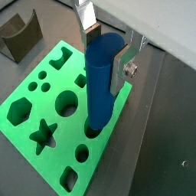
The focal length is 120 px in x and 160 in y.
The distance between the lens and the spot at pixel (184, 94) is 22.9 cm.
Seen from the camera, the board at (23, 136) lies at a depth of 23.9 cm.
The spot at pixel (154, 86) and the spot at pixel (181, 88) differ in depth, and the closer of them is the spot at pixel (181, 88).
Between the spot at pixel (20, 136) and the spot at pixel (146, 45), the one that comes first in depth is the spot at pixel (20, 136).
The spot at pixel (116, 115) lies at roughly 26.2 cm from the camera.
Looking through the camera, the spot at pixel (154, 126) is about 27.2 cm away.
